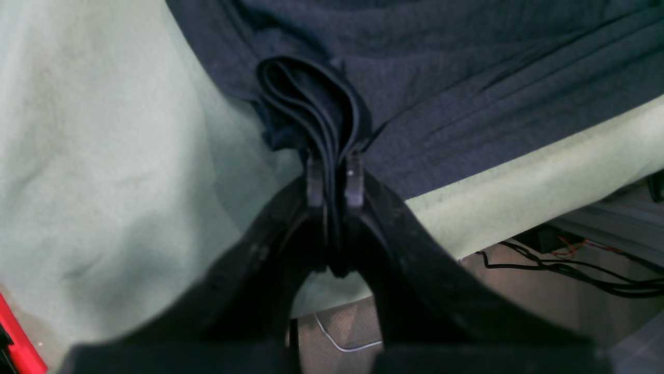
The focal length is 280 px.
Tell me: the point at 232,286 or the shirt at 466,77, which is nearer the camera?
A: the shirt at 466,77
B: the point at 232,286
B
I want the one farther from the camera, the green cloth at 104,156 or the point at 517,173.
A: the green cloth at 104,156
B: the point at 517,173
B
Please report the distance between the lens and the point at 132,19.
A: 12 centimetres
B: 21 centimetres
A
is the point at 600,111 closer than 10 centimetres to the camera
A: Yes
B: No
B
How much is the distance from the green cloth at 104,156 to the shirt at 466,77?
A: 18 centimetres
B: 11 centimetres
A
